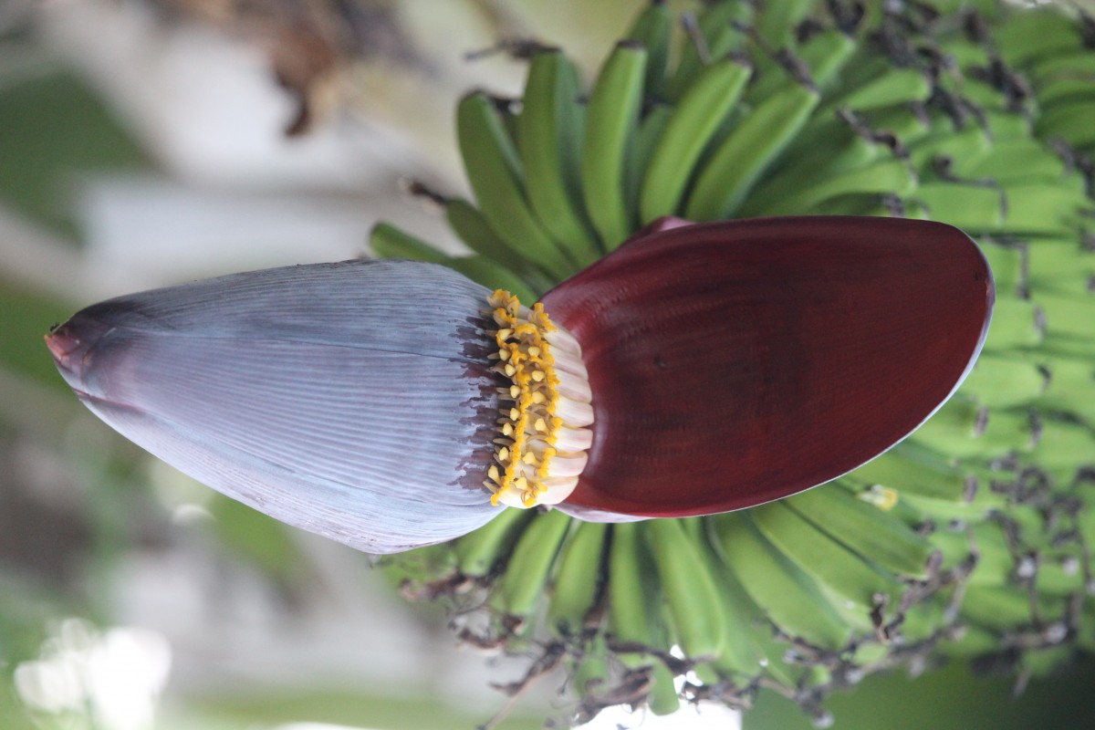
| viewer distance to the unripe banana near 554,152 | 479 millimetres |
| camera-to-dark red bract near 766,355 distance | 385 millimetres |
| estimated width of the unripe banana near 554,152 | 26 millimetres |
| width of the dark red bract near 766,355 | 104 millimetres |
